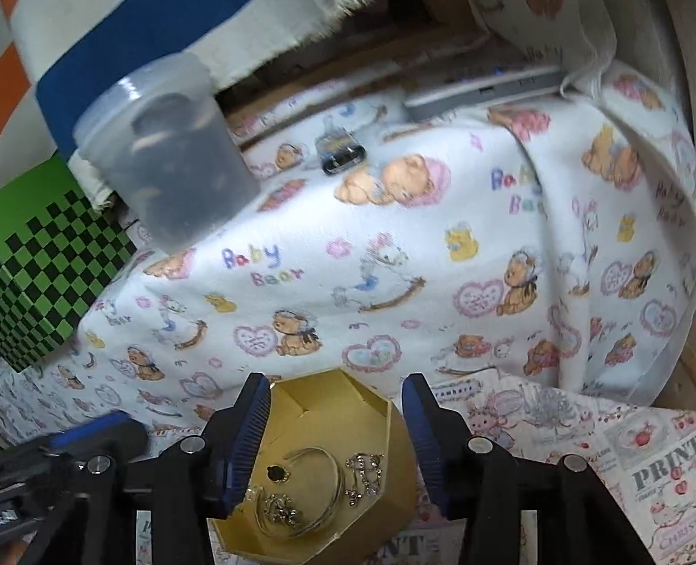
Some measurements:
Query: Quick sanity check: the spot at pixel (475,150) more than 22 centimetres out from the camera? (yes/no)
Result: No
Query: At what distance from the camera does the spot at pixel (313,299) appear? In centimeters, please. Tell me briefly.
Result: 17 centimetres from the camera.
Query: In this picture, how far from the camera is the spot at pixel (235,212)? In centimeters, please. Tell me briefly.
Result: 18 centimetres or so.
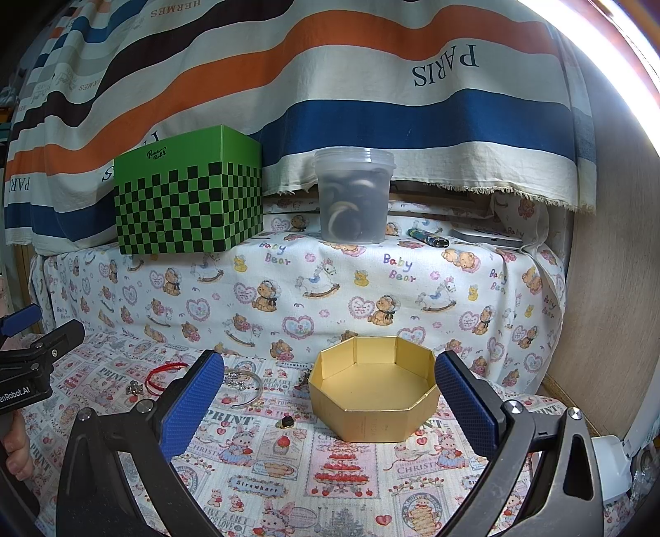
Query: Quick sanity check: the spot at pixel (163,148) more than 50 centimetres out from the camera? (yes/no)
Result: No
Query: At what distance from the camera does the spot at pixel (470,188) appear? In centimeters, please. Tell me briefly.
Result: 23 centimetres from the camera.
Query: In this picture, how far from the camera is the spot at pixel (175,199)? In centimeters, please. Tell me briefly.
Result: 22 centimetres or so.
